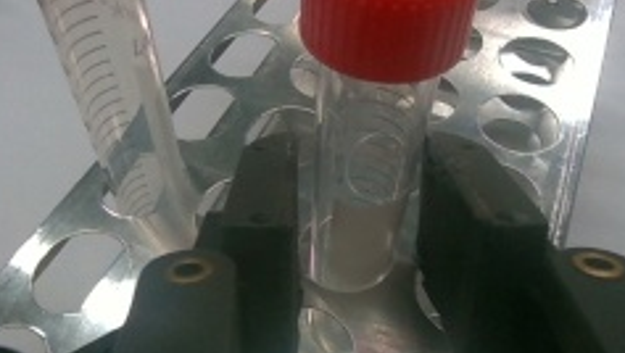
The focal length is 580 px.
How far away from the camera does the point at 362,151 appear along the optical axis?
74 mm

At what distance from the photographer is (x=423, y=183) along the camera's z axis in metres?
0.09

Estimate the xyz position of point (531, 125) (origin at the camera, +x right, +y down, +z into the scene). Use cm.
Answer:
(5.0, -1.2, 13.1)

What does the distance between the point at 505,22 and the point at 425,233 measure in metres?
0.09

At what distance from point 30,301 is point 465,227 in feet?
0.27

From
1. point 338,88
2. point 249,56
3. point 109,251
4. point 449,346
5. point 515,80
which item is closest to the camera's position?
point 338,88

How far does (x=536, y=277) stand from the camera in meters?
0.07

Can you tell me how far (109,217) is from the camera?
12.0 cm

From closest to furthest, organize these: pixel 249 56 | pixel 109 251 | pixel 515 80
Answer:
pixel 515 80 < pixel 109 251 < pixel 249 56

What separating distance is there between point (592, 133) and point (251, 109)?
156 millimetres

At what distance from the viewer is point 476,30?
0.15 metres

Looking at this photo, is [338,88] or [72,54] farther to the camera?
[72,54]

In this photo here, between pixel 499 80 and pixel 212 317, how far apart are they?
0.345ft

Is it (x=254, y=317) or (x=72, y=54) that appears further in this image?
(x=72, y=54)

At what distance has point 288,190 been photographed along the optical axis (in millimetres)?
81

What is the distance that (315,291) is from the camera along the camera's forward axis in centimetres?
9.5

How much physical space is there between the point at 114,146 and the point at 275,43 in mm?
61

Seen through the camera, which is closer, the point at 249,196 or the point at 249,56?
the point at 249,196

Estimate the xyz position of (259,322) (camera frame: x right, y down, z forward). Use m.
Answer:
(-0.006, 0.018, 0.071)

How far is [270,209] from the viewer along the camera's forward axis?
7.5 cm

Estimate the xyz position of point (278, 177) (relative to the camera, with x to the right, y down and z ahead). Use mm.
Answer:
(-5, 0, 84)

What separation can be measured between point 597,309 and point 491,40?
0.335ft

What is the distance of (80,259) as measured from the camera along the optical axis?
0.20 meters
